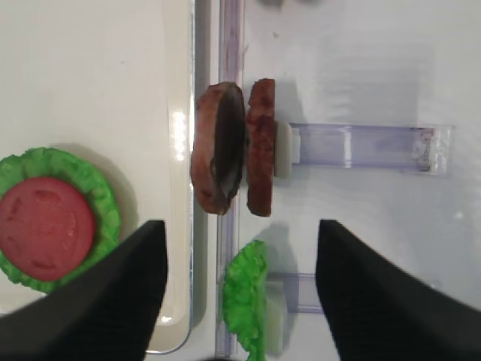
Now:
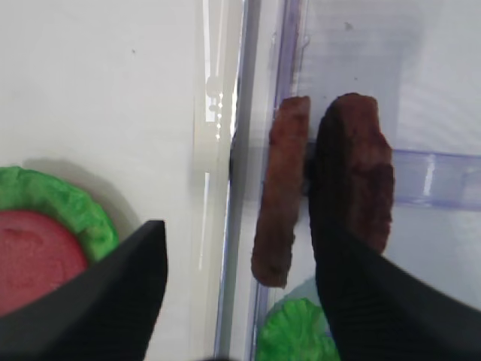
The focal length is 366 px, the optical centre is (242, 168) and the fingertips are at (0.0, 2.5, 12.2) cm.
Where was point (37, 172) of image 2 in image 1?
[56, 150]
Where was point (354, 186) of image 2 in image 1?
[249, 131]
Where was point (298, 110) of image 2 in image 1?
[217, 87]
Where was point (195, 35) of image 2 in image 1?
[165, 48]
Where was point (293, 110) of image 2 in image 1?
[213, 88]
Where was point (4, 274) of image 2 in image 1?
[34, 224]
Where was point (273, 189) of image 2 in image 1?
[197, 136]
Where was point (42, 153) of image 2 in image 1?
[60, 139]
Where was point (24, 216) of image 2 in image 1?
[47, 181]
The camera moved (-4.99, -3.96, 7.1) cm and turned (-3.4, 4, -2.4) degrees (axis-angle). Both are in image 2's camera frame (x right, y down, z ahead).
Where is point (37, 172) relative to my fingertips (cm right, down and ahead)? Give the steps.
In image 1: (56, 150)
Lens distortion: small
Without the rotation = (56, 150) rotated by (3.4, -4, 2.4) degrees = (23, 118)
Shift in y = 118 - 172 = -54 px
Pixels from centre = 118 - 168 = -50 px
Depth = (focal length · move down - pixels from centre · move ahead) / shift = (366 · (-3.96) - (-50) · 7.1) / (-54) = (-1449.36 - (-355)) / (-54) = -1094.36 / (-54) = 20.3 cm
Right of the camera = (x - centre x) · depth / focal length = (37 - 242) · 20.3 / 366 = -11.4 cm
Down from the camera = (y - centre y) · depth / focal length = (172 - 168) · 20.3 / 366 = 0.2 cm
From the fingertips = (right, down, depth) - fingertips = (-11.4, 0.2, 20.3) - (0.0, 2.5, 12.2) = (-11.4, -2.3, 8.1) cm
Between the fingers? no
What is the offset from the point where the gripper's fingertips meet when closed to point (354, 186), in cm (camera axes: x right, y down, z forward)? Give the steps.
In image 1: (249, 131)
Lens distortion: small
Without the rotation = (249, 131) rotated by (3.4, -4, 2.4) degrees = (225, 109)
Shift in x = 225 - 354 = -129 px
Pixels from centre = 225 - 242 = -17 px
Depth = (focal length · move right - pixels from centre · move ahead) / shift = (366 · (-4.99) - (-17) · 7.1) / (-129) = (-1826.34 - (-120.7)) / (-129) = -1705.64 / (-129) = 13.2 cm
Right of the camera = (x - centre x) · depth / focal length = (354 - 242) · 13.2 / 366 = 4.0 cm
Down from the camera = (y - centre y) · depth / focal length = (186 - 168) · 13.2 / 366 = 0.6 cm
From the fingertips = (right, down, depth) - fingertips = (4.0, 0.6, 13.2) - (0.0, 2.5, 12.2) = (4.0, -1.9, 1.0) cm
Between the fingers? no
